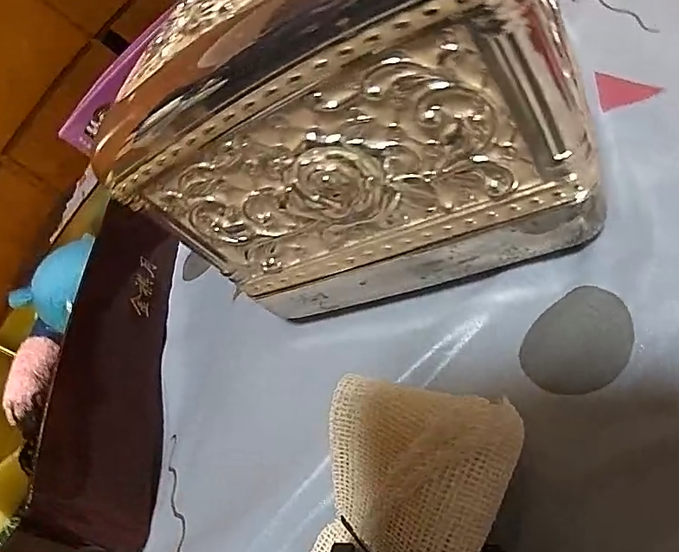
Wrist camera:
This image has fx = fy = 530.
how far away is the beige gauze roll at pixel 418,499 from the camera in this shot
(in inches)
Estimated at 4.1 in.
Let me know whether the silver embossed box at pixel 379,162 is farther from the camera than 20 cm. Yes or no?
No.
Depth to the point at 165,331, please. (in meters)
The point at 165,331 sits about 0.265 m away.
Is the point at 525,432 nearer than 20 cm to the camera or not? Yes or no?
Yes.
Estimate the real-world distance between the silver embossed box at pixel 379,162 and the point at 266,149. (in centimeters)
That's roughly 2.6 cm.
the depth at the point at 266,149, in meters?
Estimated at 0.124 m.
